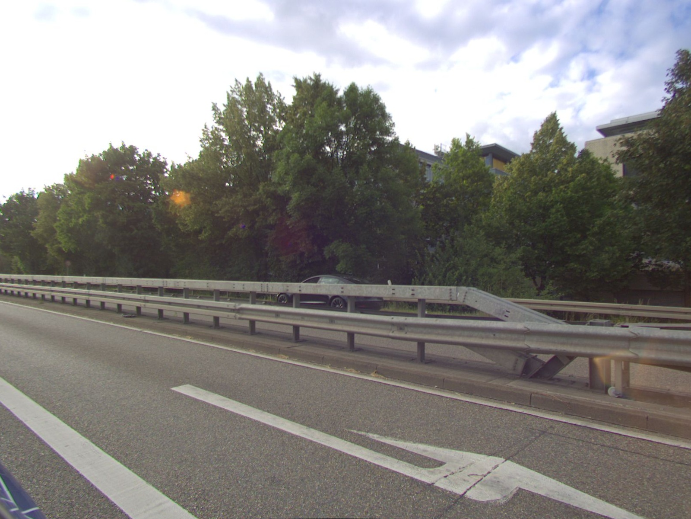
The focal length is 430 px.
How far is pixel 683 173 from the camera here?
13.9 meters

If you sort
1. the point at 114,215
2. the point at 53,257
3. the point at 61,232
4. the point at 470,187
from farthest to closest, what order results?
the point at 53,257 > the point at 61,232 > the point at 114,215 > the point at 470,187

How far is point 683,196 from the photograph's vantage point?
44.7 ft

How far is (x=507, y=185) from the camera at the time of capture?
25.0 m

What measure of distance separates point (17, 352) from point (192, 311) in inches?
124

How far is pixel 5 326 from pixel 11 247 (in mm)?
63755

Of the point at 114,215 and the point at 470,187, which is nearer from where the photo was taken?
the point at 470,187

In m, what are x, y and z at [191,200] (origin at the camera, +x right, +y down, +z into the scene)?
(-9.12, -3.35, 25.23)

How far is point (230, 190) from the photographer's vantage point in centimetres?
2792

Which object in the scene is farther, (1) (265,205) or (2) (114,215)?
(2) (114,215)

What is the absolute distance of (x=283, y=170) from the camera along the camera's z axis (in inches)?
825

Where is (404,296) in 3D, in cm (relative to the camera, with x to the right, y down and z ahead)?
(84, 52, 620)

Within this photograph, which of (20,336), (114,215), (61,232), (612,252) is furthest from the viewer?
(61,232)

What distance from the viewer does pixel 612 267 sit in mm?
23488

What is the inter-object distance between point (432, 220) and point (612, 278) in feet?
46.6

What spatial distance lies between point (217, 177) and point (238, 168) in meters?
1.44

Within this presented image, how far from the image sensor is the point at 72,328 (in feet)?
34.2

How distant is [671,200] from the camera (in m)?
14.2

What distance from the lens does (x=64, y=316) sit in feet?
43.5

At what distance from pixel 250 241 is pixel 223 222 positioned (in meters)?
2.61

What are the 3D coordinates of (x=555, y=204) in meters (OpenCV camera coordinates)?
(11.17, -2.86, 23.15)

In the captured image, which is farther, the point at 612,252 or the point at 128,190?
the point at 128,190

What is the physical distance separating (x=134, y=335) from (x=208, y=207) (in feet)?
63.8
